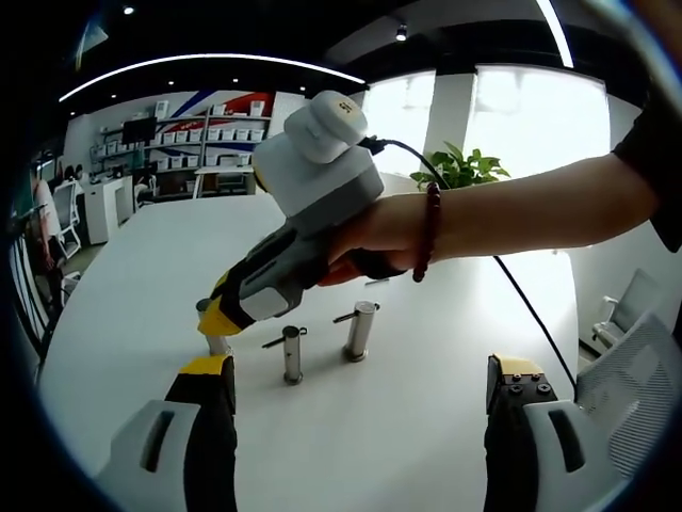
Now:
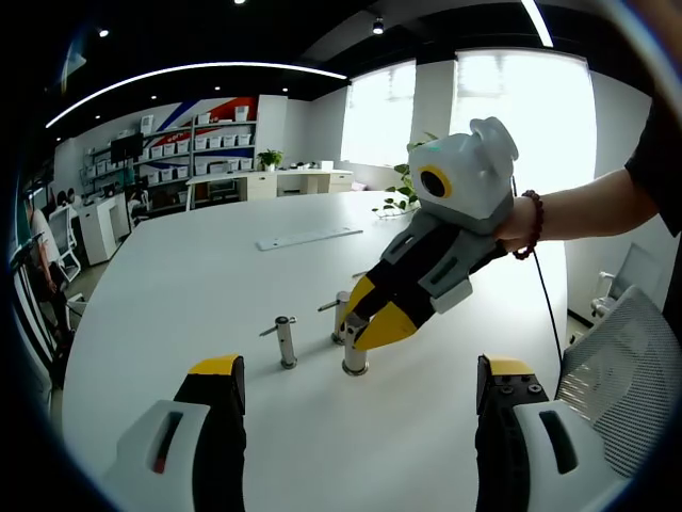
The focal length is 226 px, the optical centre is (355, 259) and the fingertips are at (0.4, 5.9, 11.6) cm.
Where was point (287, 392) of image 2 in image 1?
[290, 406]
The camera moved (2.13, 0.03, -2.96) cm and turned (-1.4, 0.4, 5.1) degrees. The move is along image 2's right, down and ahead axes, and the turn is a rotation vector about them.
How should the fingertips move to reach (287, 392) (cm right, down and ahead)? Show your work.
In image 1: (290, 406)
Lens distortion: too large to triangulate
Depth ≈ 18.6 cm
Right of the camera ≈ -6.7 cm
Down from the camera ≈ 12.9 cm
Offset = (right, down, depth) - fingertips = (-6.7, 12.9, 18.6) - (0.4, 5.9, 11.6) = (-7.1, 7.0, 7.0) cm
Would the fingertips close on that exact spot? no
